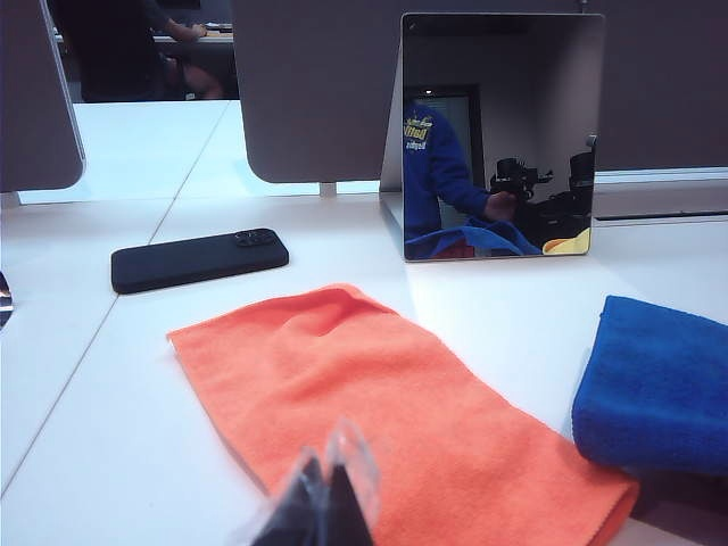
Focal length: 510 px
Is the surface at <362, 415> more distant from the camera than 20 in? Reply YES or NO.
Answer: NO
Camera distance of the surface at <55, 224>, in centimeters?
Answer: 60.5 cm
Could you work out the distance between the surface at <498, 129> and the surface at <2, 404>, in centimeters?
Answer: 46.2 cm
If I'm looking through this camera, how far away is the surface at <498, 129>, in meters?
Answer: 0.506 m
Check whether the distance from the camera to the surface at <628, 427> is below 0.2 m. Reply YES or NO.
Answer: NO
